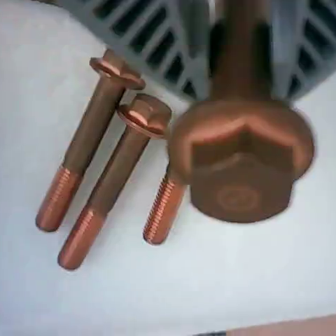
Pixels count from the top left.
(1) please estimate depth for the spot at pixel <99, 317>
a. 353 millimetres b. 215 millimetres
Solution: b
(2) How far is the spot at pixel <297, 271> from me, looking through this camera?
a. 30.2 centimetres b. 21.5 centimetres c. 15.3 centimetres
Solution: b
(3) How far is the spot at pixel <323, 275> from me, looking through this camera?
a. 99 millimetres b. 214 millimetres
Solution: b
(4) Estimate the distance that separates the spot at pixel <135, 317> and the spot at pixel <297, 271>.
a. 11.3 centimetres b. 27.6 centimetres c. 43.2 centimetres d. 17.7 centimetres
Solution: a
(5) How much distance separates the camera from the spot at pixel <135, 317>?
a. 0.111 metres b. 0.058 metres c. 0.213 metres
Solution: c
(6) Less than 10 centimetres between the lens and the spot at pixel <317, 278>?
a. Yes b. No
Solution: b
